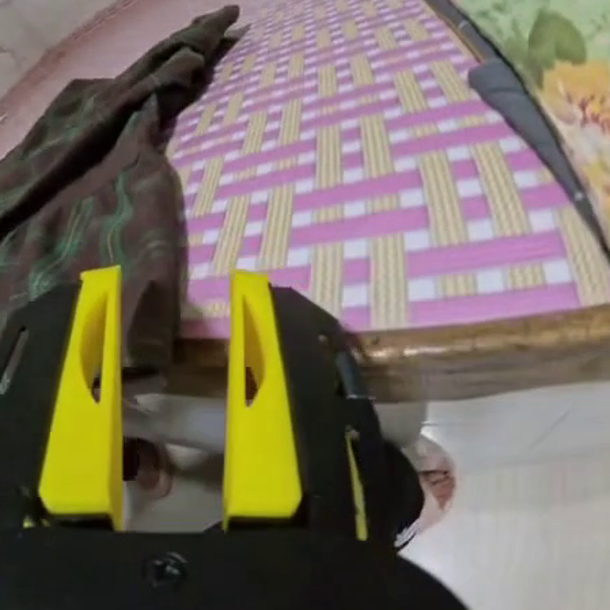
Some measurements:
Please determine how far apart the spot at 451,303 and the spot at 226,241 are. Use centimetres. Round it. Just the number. 13
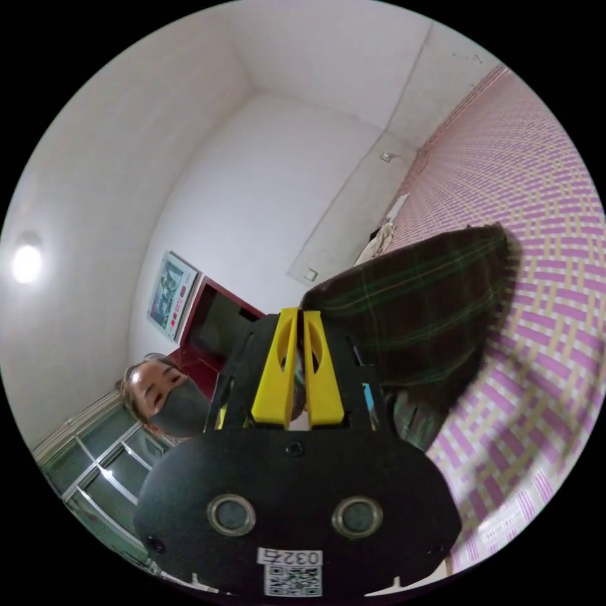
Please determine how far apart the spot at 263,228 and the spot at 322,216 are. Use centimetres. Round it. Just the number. 57
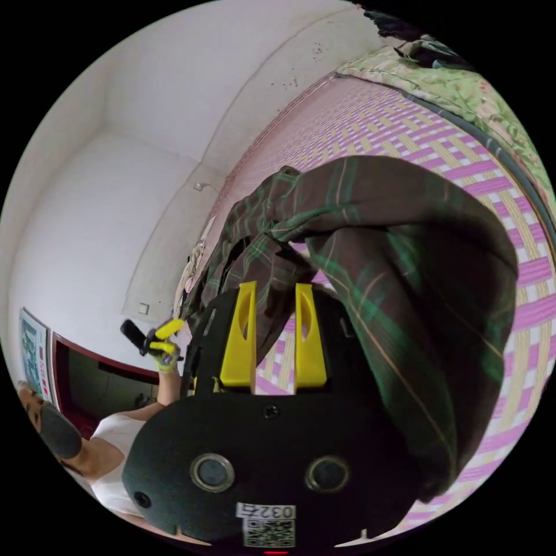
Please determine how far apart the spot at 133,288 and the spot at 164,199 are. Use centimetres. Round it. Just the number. 98
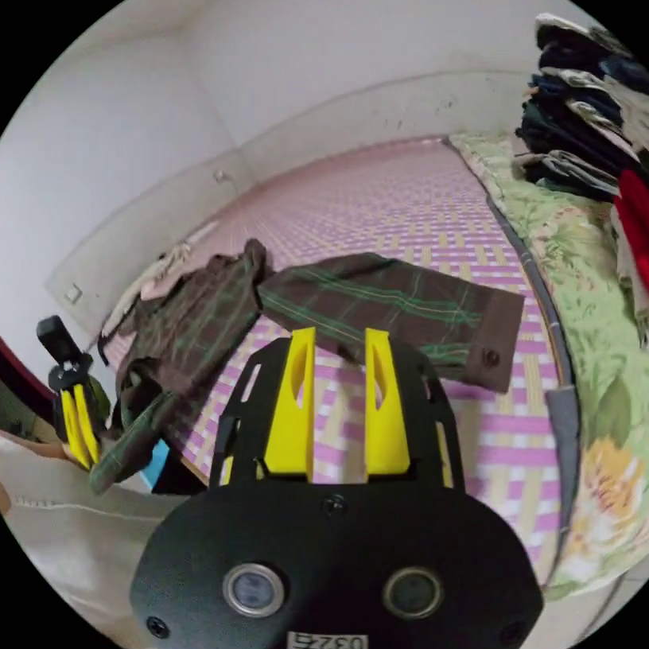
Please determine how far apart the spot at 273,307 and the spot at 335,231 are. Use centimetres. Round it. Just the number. 27
